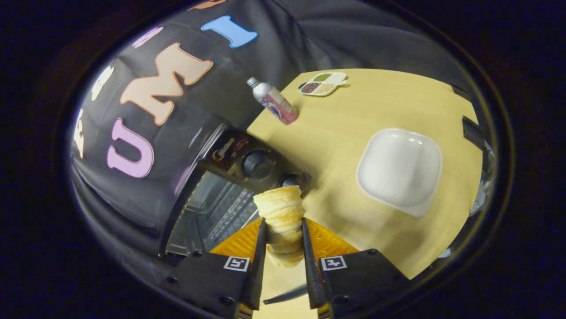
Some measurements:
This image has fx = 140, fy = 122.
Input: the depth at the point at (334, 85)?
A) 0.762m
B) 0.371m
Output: B
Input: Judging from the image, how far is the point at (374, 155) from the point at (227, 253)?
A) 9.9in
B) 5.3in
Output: A
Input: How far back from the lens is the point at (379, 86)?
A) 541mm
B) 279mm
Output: B
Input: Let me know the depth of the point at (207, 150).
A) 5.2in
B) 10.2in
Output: A
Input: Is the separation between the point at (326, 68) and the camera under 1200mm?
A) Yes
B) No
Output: A
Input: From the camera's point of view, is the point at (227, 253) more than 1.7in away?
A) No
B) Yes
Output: B
